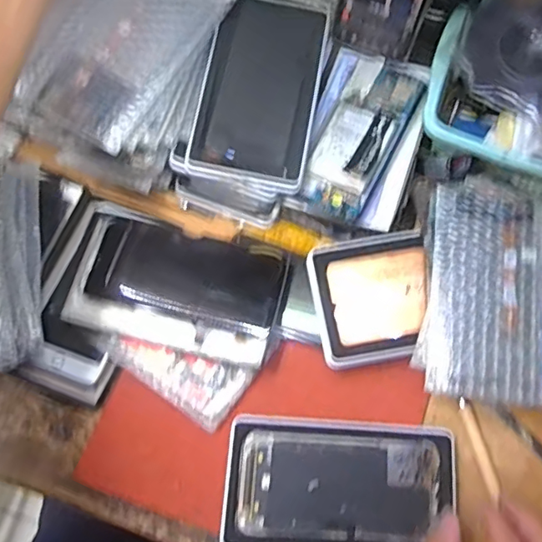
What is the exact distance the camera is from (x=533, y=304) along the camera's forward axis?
430 mm

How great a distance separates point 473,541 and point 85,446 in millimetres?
321

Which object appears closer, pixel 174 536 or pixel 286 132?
pixel 174 536

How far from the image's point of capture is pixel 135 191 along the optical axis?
51.3 centimetres

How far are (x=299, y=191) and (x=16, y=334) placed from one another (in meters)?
0.257

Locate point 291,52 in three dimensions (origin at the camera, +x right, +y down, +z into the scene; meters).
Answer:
(0.019, -0.200, 0.506)

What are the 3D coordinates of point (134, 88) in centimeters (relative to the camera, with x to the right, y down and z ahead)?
(-11.0, -14.9, 45.8)

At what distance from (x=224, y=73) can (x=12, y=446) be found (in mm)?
366

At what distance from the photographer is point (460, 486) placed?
17.07 inches

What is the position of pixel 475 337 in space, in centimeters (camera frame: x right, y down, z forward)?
(16.1, 5.2, 42.0)

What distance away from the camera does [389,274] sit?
46.5 centimetres

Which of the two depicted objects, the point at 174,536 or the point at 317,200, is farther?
the point at 317,200

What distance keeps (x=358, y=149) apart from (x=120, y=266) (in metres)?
0.231

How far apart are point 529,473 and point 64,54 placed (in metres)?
0.521

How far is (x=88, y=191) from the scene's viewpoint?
0.531 meters

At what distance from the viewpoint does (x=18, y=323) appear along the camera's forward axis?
442 mm

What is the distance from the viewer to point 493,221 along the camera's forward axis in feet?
1.466

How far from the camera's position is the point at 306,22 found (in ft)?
1.672

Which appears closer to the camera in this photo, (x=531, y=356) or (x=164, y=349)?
(x=531, y=356)

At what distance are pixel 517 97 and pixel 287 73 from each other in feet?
0.668

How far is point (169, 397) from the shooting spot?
0.455m
